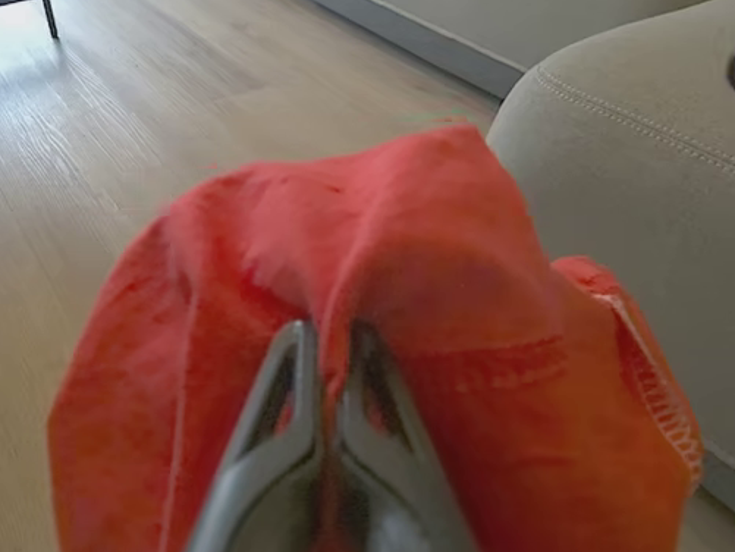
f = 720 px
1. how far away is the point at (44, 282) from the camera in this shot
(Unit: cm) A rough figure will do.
About 94 cm.
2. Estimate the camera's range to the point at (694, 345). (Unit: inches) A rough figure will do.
About 23 in.
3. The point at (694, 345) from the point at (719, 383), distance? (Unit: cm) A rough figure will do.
I'd say 3 cm.
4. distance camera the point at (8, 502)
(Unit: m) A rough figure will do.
Approximately 0.69 m.
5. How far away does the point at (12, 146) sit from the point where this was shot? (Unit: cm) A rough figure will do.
It's 120 cm away.
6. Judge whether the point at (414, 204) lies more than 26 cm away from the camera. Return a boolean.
false
